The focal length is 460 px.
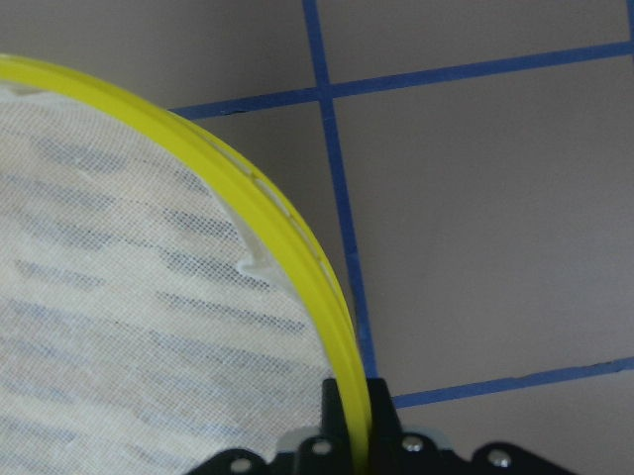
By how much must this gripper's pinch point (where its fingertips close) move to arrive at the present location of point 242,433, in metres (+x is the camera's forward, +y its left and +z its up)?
(0.003, 0.040, -0.011)

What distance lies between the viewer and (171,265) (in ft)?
0.51

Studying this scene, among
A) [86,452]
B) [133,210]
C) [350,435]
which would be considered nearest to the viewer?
[350,435]

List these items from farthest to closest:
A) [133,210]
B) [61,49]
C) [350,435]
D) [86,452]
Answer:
[61,49] > [86,452] > [133,210] > [350,435]

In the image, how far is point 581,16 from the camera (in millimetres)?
335

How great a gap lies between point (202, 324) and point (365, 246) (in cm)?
20.1

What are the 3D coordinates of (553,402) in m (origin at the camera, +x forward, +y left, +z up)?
(0.356, -0.180, -0.131)

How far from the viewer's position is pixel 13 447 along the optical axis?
174 mm

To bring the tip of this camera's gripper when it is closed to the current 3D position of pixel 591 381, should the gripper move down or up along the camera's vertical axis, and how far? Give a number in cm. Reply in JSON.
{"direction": "down", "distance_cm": 5.5}

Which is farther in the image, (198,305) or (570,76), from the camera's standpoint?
(570,76)

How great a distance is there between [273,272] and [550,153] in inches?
10.76

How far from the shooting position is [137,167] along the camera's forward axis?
0.492ft

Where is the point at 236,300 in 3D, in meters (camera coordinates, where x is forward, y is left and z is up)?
(0.156, 0.030, -0.022)

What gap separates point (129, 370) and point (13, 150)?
0.09 metres

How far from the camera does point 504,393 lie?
1.162 feet

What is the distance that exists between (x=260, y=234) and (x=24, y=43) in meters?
0.31

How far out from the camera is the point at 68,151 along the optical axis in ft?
0.50

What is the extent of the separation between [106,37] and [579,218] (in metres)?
0.37

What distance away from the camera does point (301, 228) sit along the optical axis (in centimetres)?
14.5

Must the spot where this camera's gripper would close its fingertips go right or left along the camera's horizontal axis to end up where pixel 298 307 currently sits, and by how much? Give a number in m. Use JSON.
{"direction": "left", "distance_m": 0.019}

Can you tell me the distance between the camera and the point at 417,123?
338 millimetres

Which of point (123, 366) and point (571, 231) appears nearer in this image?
point (123, 366)

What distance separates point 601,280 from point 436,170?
15.4cm

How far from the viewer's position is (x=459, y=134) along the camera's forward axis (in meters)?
0.34

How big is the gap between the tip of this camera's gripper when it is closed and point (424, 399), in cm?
21.5

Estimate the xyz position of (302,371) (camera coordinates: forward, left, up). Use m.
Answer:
(0.154, 0.007, -0.046)

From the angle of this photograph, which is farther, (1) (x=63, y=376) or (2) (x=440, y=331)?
(2) (x=440, y=331)
